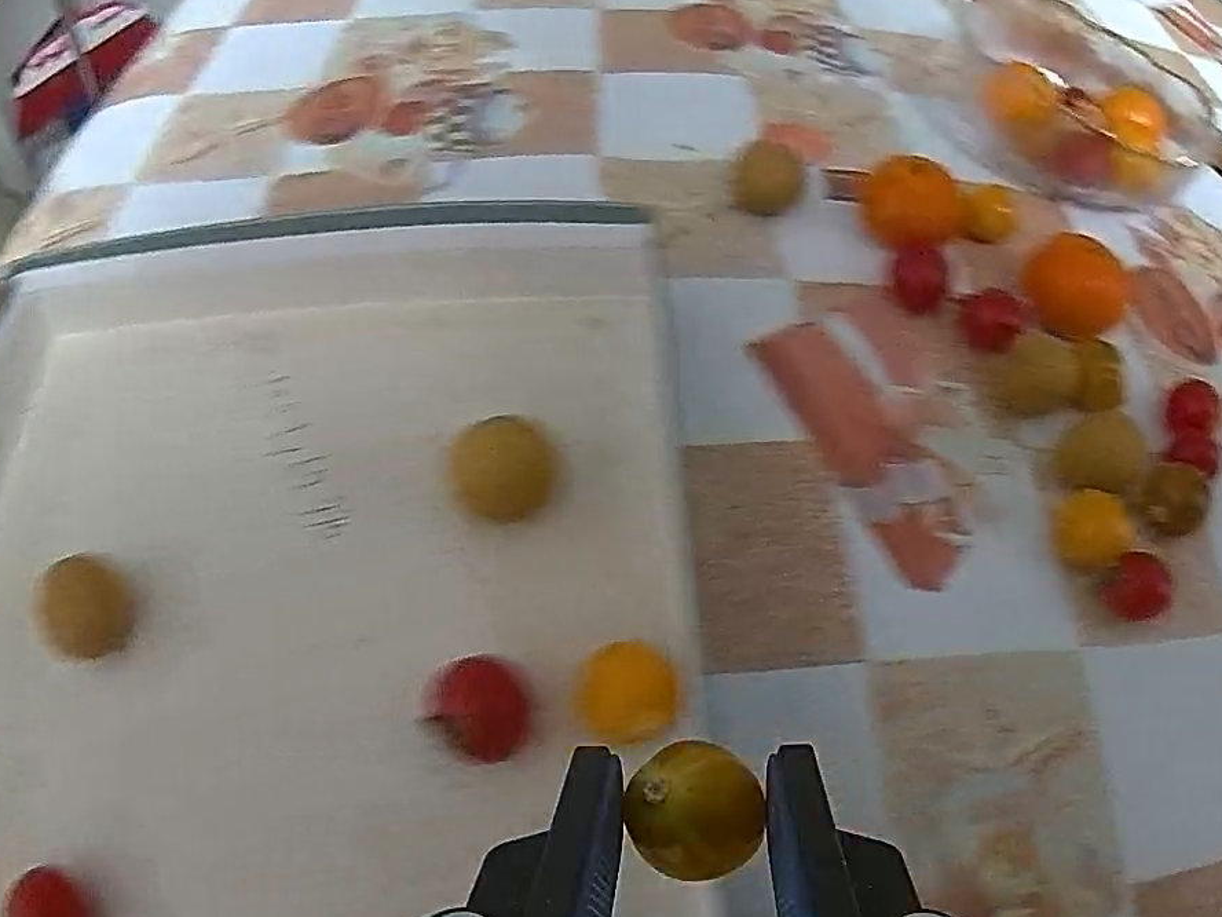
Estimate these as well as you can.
Question: Drawing a vertical line through the yellow-green tomato at (x=695, y=811), how many of the red tomato at (x=480, y=708) and the yellow-green tomato at (x=695, y=811) lie strictly to its right in the picture: one or none?
Answer: None

Question: Which would a lidar pulse from the camera bounce back from sooner: the red tomato at (x=480, y=708) or the yellow-green tomato at (x=695, y=811)?
Answer: The yellow-green tomato

Question: If you walked around to the far side and faced the camera, would the yellow-green tomato at (x=695, y=811) be on your left or right relative to the red tomato at (x=480, y=708)?
Answer: Left

Question: Would the red tomato at (x=480, y=708) need a longer hook than the yellow-green tomato at (x=695, y=811) to pull it in to the camera?
Answer: Yes

